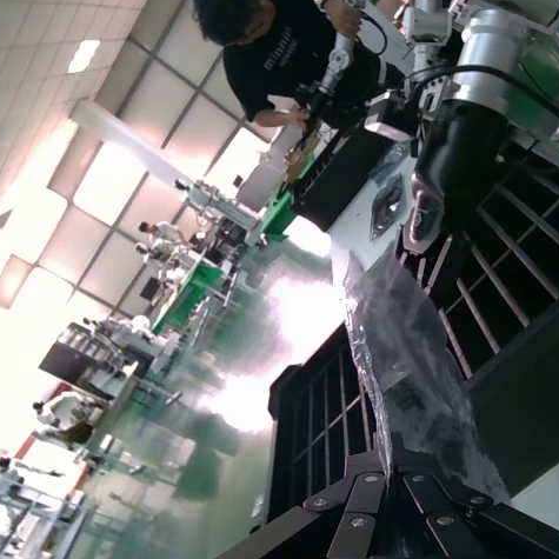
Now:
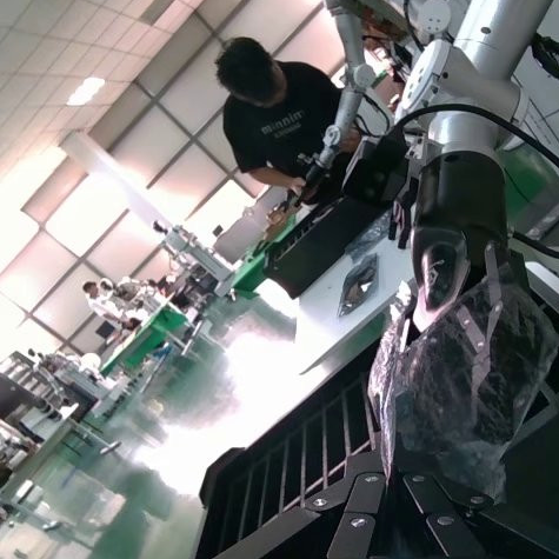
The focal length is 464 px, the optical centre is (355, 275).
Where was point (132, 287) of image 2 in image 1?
[166, 248]
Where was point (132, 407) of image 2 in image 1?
[186, 361]
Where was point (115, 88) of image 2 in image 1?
[112, 48]
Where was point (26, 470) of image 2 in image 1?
[104, 425]
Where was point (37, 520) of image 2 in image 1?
[123, 466]
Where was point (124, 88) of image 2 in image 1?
[120, 47]
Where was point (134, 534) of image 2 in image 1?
[209, 471]
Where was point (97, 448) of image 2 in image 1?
[162, 400]
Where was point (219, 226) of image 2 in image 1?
[238, 176]
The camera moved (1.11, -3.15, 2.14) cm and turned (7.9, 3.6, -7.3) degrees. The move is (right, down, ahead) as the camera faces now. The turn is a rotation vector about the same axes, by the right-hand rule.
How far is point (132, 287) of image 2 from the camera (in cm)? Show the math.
Same point in image 1: (166, 248)
Lens distortion: small
Without the rotation = (166, 248) rotated by (-7.9, -3.6, 7.3) degrees = (133, 286)
Shift in x = 133 - 132 = 1 px, too small to triangulate
Depth by eye ≈ 630.4 cm
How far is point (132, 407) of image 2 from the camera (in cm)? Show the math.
Same point in image 1: (186, 361)
Lens distortion: small
Without the rotation = (186, 361) rotated by (-7.9, -3.6, 7.3) degrees = (131, 407)
Shift in x = 131 - 132 = -1 px, too small to triangulate
Depth by eye ≈ 576.2 cm
